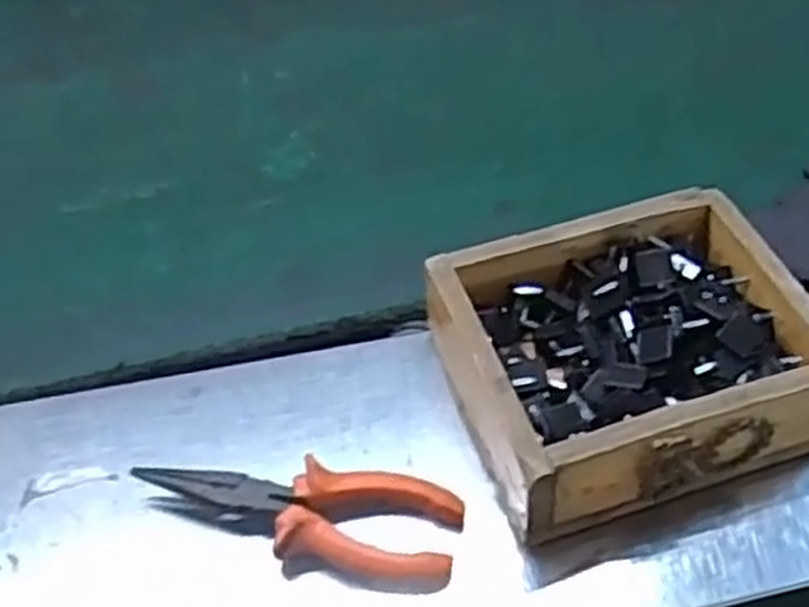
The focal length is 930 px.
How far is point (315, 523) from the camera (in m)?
0.43
